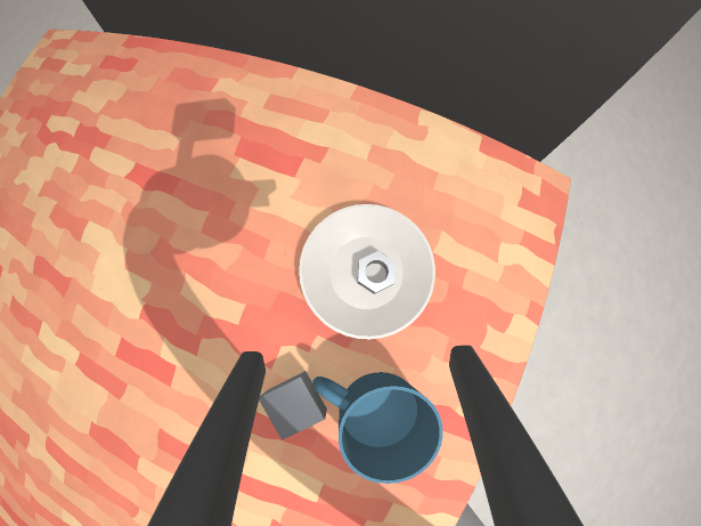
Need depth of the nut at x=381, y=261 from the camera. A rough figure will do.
384 mm
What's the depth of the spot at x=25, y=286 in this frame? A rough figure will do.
386 mm
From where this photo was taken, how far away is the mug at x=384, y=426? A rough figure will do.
368 mm
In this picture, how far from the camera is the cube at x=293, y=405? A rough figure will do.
328 mm
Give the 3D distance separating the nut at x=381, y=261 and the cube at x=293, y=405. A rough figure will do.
174 mm
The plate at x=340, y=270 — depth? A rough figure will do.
398 mm
